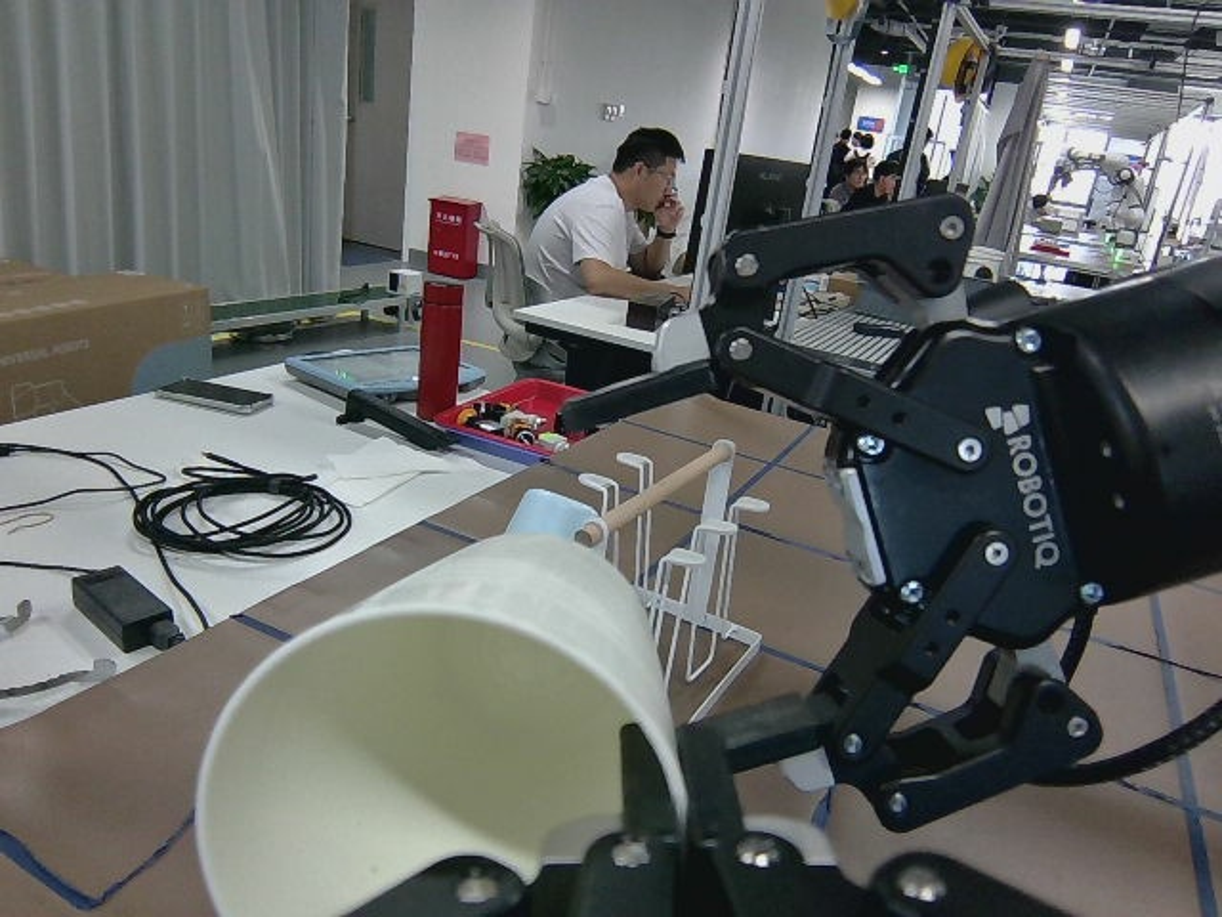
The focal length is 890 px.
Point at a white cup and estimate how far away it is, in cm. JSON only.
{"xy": [434, 725], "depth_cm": 20.1}
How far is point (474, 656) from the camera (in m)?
0.21
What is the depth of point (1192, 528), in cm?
18.5
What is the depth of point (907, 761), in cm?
22.5
